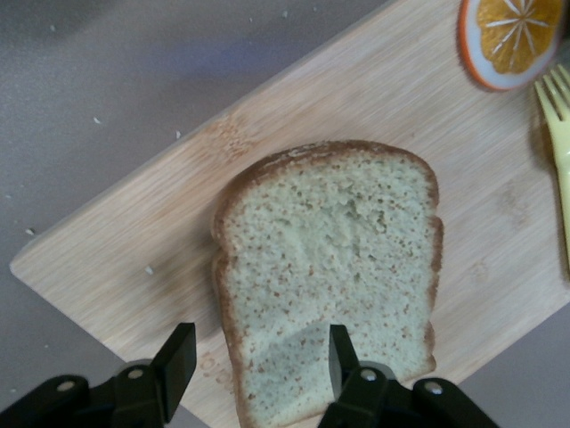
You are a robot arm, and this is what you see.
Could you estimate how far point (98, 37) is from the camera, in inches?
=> 4.9 in
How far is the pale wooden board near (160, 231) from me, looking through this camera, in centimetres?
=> 14.1 cm
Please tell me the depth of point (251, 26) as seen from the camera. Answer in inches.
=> 5.4 in
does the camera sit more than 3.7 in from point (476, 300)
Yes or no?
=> yes
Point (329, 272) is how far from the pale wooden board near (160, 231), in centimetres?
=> 7.3 cm
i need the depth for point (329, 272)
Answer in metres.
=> 0.152 m
